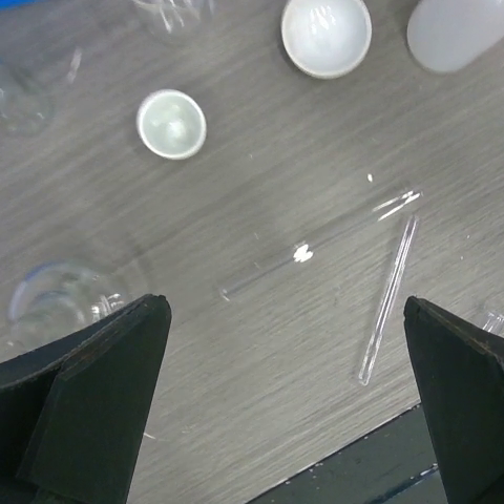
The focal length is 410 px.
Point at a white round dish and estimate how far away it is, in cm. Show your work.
Pixel: (326, 32)
Edges: (282, 39), (370, 39)
Span in pixels = 370 - 282 = 88 px
Actual span ≈ 6.3 cm
Depth = focal length · actual span / span in pixels = 410 · 6.3 / 88 = 29.4 cm
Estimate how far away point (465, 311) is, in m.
0.349
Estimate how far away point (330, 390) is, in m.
0.347
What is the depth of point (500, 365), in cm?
8.3
